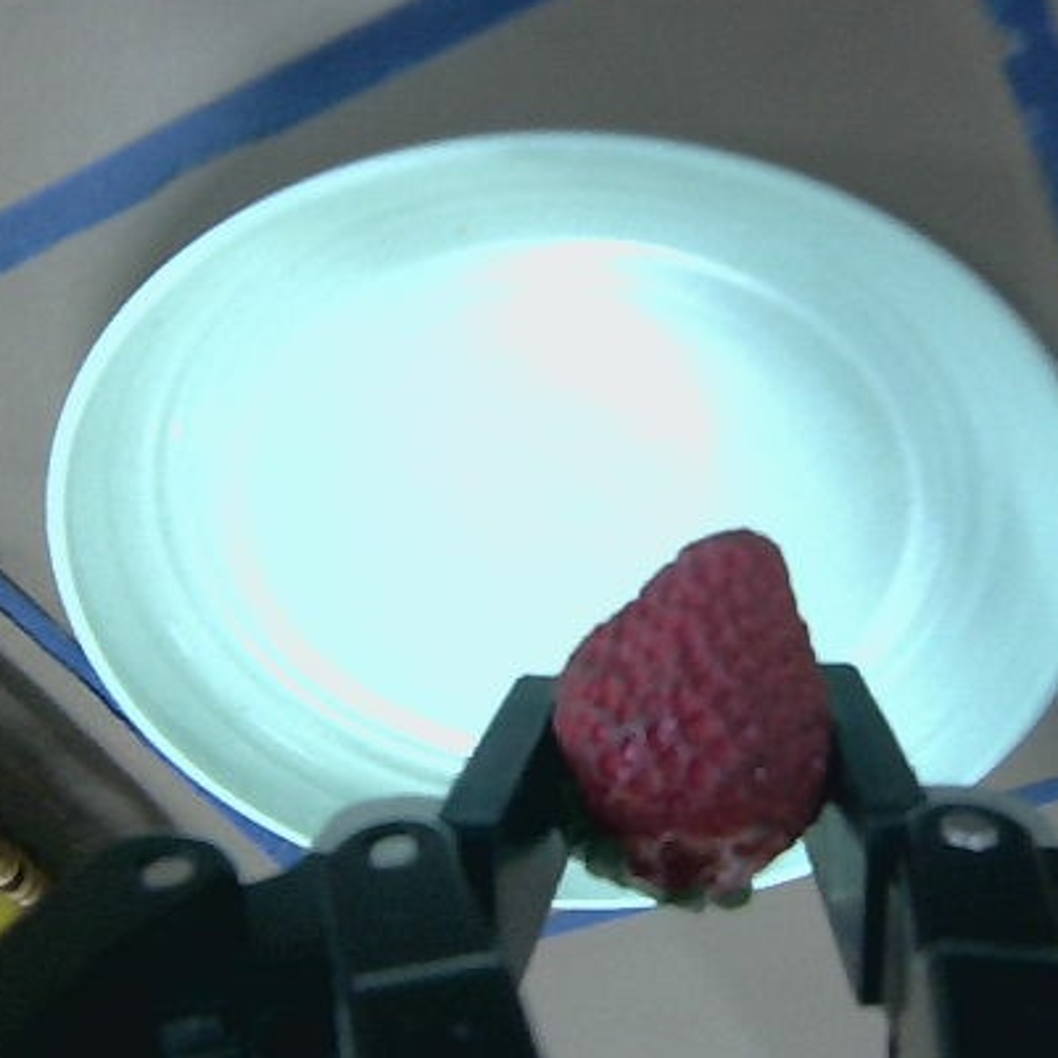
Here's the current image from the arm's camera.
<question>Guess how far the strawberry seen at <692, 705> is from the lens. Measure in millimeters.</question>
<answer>It's roughly 128 mm from the lens.</answer>
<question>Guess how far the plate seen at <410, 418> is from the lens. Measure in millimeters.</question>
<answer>It's roughly 233 mm from the lens.</answer>
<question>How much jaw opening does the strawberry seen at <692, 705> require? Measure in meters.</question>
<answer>Approximately 0.030 m.</answer>
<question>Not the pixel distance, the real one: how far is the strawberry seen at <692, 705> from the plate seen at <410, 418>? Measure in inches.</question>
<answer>Estimated: 4.6 in.</answer>
